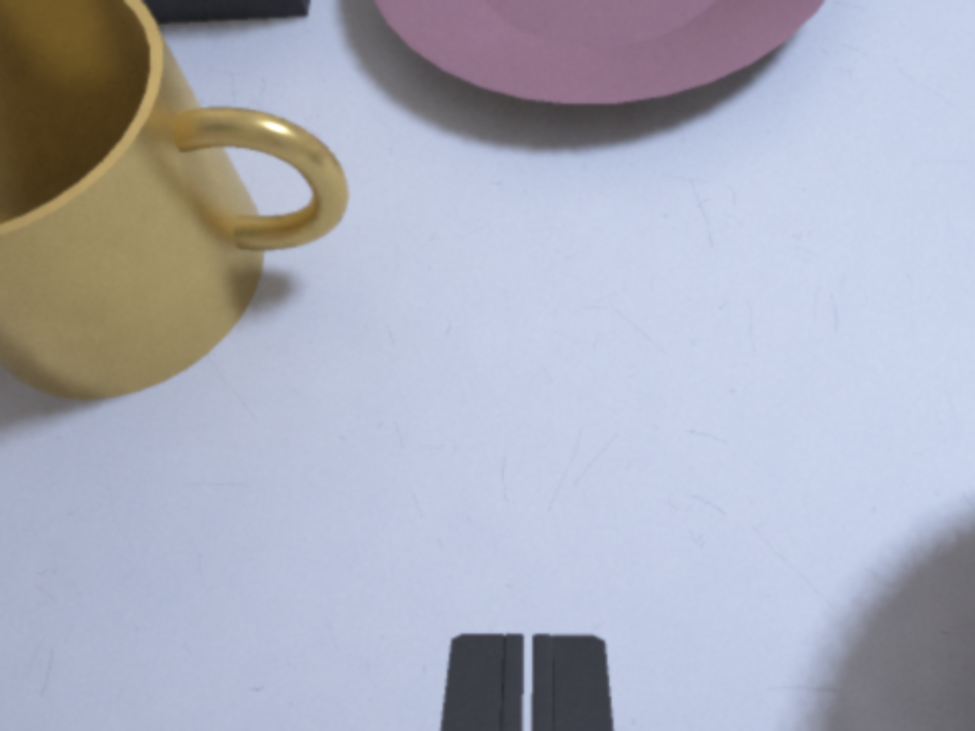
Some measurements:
[request] Question for the scene: gripper goes 40 cm ahead in its facing direction — is the spot at pixel 760,76 still beyond it? True or false?
[reply] False
[request] My fingers vs the mug: how far apart, left to right?
[reply] 10.2 cm left
[request] How far are the pincers' tips from the spot at pixel 925,691?
[reply] About 15.2 cm
[request] What distance along the pointing axis separates the jaws from the mug?
[reply] About 13.8 cm
